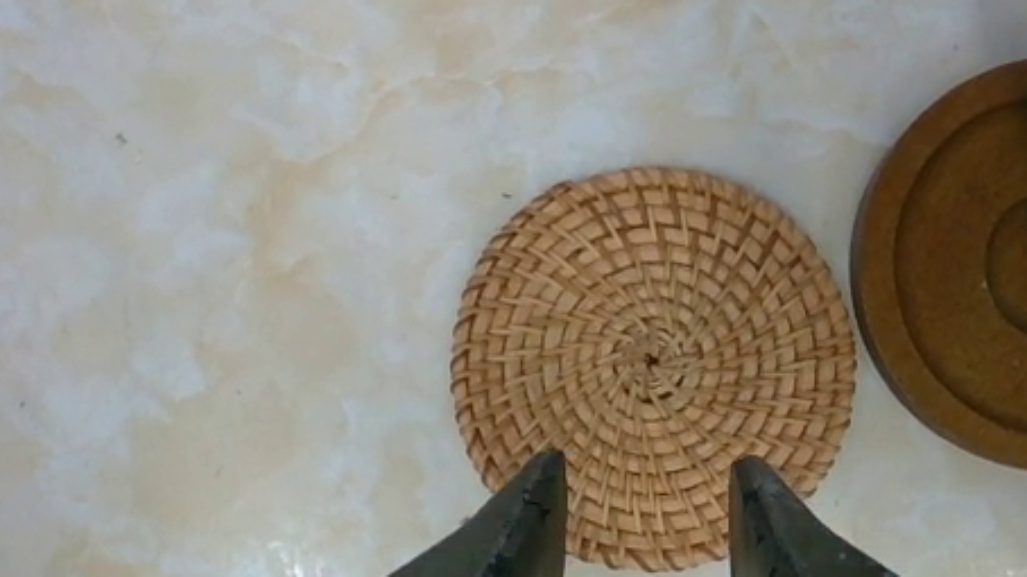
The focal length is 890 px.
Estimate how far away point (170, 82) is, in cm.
24.4
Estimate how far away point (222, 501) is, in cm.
24.1
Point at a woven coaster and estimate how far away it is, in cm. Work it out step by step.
Position in the image: (654, 329)
Opposite edges: (489, 483), (809, 242)
Size in the image = √((809 - 489)² + (483 - 242)²) = 401 px
Actual size ≈ 10.7 cm
Depth = focal length · actual size / size in the image = 890 · 10.7 / 401 = 23.7 cm
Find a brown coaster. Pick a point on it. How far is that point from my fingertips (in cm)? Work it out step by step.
Where the fingertips would meet: pixel (648, 479), depth ≈ 14.9 cm
Brown coaster: pixel (1005, 363), depth ≈ 23.1 cm
Ahead = object depth - fingertip depth = 23.1 - 14.9 = 8.2 cm
Right of the fingertips ≈ 9.4 cm
Down from the fingertips ≈ -2.0 cm
Total distance = √(ahead² + right² + down²) = √(8.2² + 9.4² + (-2.0)²) = 12.6 cm
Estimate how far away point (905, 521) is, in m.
0.239
